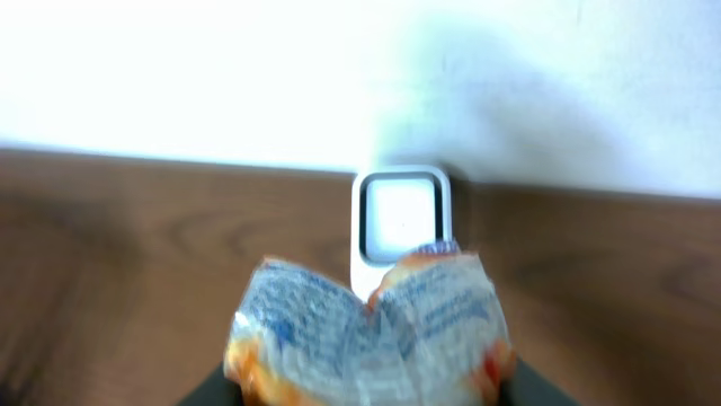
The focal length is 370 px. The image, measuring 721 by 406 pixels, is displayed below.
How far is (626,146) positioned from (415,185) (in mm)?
184

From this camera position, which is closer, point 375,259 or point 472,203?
point 375,259

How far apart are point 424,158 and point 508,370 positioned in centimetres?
34.2

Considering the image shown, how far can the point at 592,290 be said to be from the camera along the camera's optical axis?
0.340 m

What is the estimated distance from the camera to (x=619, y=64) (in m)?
0.249

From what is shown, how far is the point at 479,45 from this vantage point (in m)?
0.262

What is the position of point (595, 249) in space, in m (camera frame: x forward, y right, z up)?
(0.357, 0.234, -0.048)

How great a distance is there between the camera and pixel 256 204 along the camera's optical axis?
436 millimetres

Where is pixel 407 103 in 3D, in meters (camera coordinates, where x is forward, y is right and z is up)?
(0.329, 0.045, 0.088)

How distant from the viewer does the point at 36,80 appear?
0.440 meters

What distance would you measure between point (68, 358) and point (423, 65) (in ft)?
1.494

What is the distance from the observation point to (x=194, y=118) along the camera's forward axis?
431mm

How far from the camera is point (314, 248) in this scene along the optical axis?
0.398 metres

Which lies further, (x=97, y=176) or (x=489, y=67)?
(x=97, y=176)

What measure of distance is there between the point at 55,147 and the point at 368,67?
0.508 m

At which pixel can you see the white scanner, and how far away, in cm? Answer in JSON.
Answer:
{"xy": [400, 220], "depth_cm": 31.7}

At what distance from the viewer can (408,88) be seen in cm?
31.3
